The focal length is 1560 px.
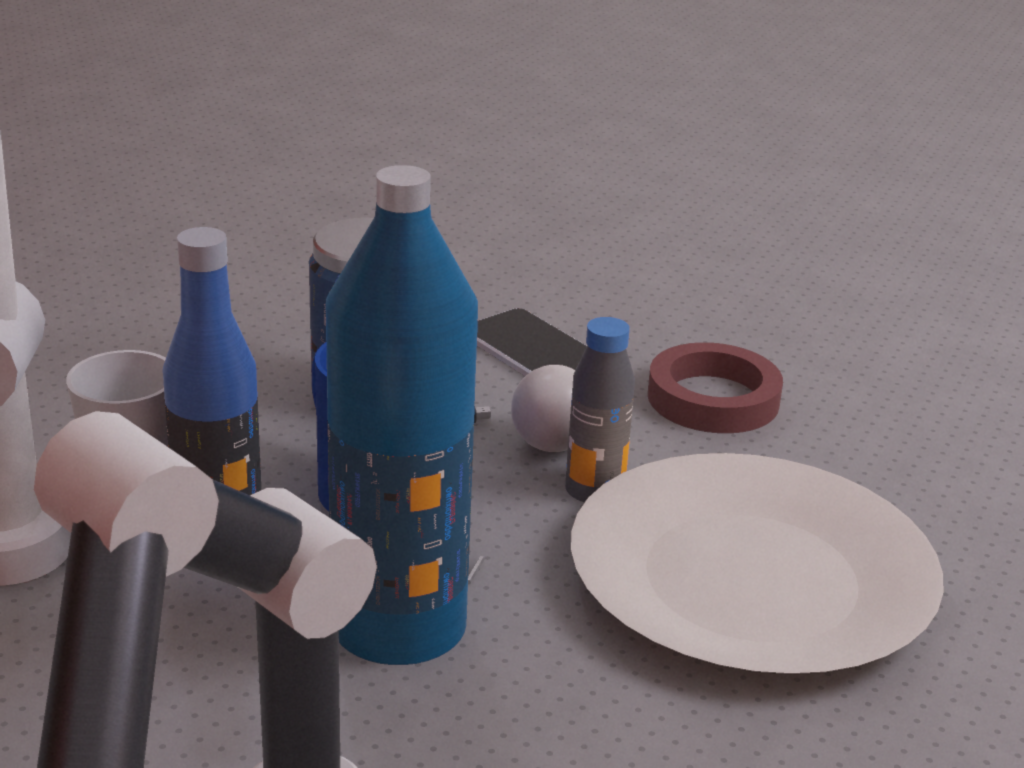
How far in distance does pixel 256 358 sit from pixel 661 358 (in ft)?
1.114

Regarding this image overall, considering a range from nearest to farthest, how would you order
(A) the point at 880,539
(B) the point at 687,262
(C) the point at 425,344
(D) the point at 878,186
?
(C) the point at 425,344 < (A) the point at 880,539 < (B) the point at 687,262 < (D) the point at 878,186

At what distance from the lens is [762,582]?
1065 mm

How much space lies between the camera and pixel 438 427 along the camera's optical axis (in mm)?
901

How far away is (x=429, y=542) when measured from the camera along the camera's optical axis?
0.938 meters

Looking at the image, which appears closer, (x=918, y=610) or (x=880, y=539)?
(x=918, y=610)

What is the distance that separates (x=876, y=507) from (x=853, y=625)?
12.6 centimetres

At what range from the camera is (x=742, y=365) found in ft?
4.279

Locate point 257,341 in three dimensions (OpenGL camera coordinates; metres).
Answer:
(-0.219, 0.036, -1.341)

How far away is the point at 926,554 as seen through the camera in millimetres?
1071

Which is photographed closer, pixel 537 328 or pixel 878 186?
pixel 537 328

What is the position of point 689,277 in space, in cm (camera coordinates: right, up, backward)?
(16.9, 10.2, -148.9)

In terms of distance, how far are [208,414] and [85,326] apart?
1.301 ft

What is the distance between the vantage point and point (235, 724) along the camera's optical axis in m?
0.926

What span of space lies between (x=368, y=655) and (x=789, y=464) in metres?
0.366

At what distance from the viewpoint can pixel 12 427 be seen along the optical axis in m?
0.995

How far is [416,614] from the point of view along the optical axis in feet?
3.156
